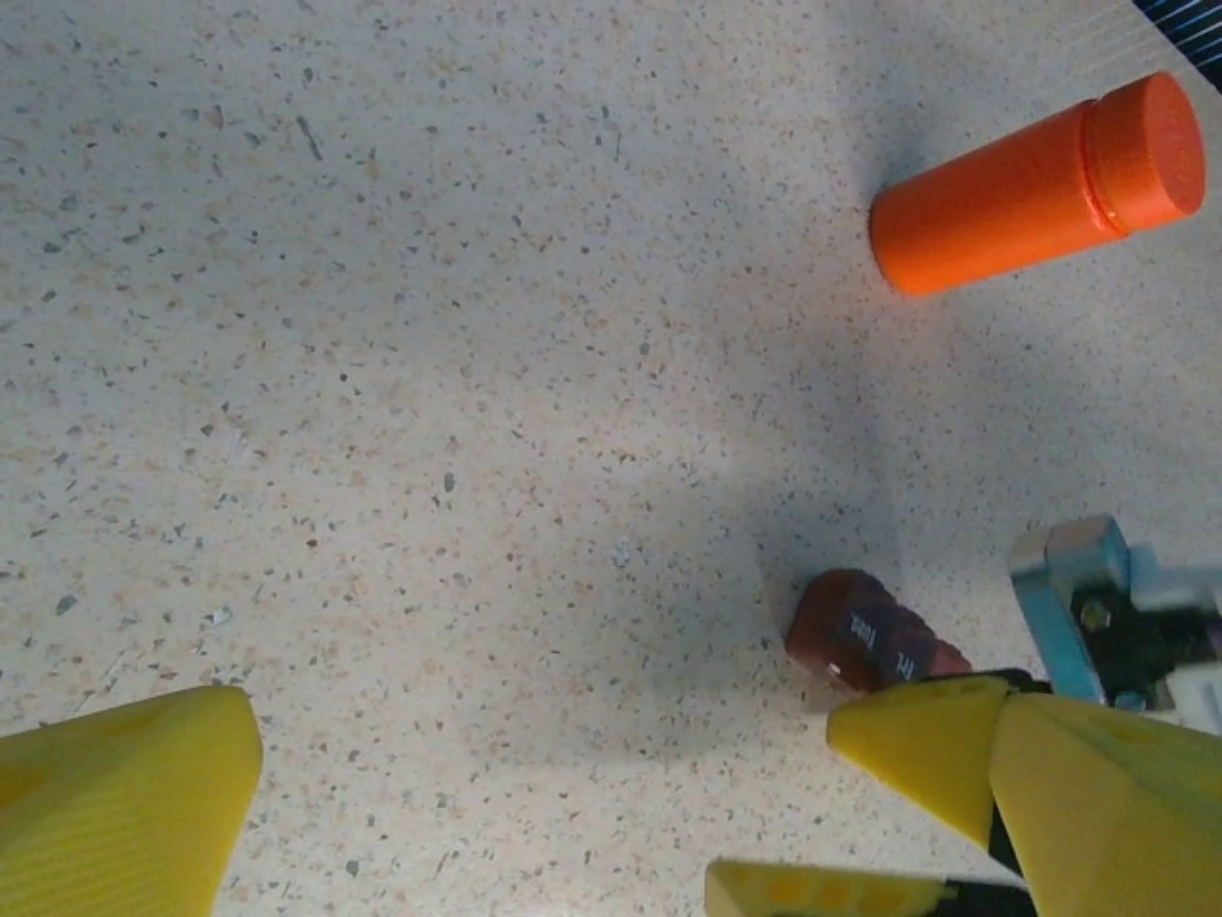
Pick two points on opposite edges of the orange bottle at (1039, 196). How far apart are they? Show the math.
True size ≈ 4.9 cm
Edge pixels: (1015, 135), (1062, 254)
Apparent size = √((1062 - 1015)² + (254 - 135)²) = 128 px
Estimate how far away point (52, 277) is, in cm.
17.0
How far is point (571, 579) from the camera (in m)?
0.237
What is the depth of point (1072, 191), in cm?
26.1
